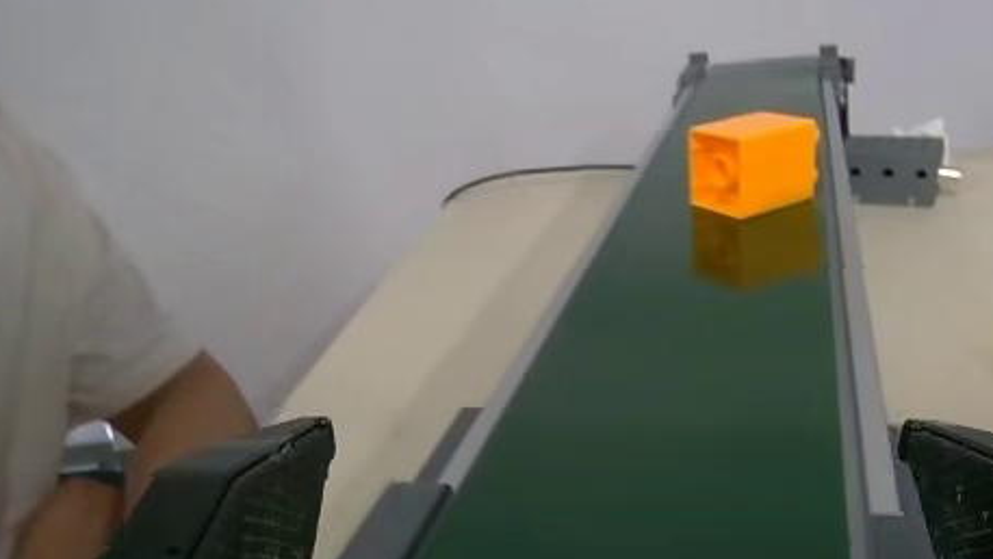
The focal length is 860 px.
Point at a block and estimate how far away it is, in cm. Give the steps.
Location: (753, 165)
Edge pixels: (690, 164), (816, 164)
Apparent span = 816 − 690 = 126 px
Actual span ≈ 4.8 cm
Depth = focal length × actual span / apparent span = 860 × 4.8 / 126 = 32.8 cm
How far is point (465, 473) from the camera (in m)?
0.183
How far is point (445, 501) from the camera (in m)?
0.173
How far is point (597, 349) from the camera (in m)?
0.231
